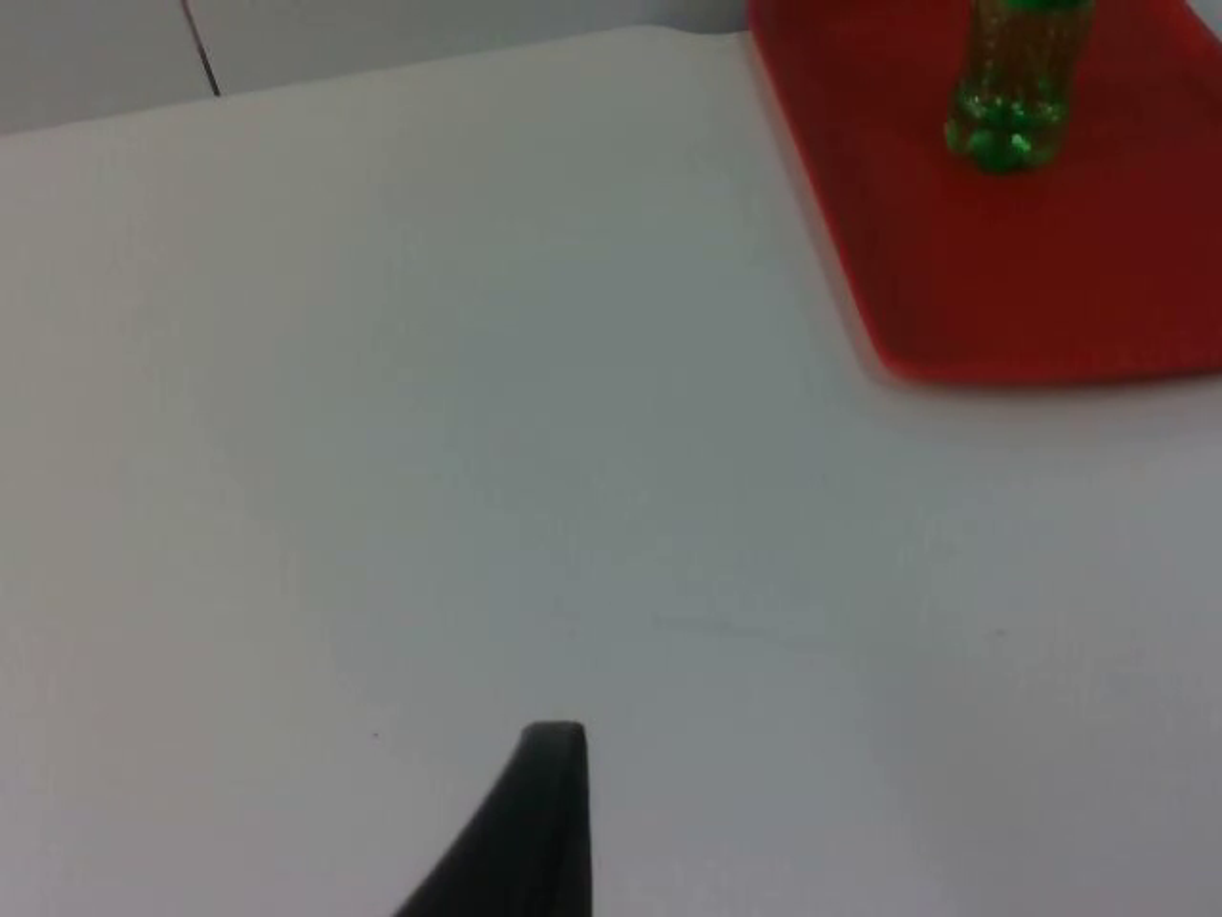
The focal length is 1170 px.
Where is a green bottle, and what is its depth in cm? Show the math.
Pixel: (1007, 119)
Edges: (965, 69), (1068, 91)
Span in the image = √((1068 − 965)² + (91 − 69)²) = 105 px
Real span ≈ 5.2 cm
Depth = focal length × real span / span in the image = 1170 × 5.2 / 105 = 57.9 cm
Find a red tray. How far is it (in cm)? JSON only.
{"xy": [1072, 272], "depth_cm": 56.9}
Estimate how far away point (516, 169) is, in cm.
64.5
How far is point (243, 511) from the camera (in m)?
0.499
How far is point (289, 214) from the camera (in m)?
0.627
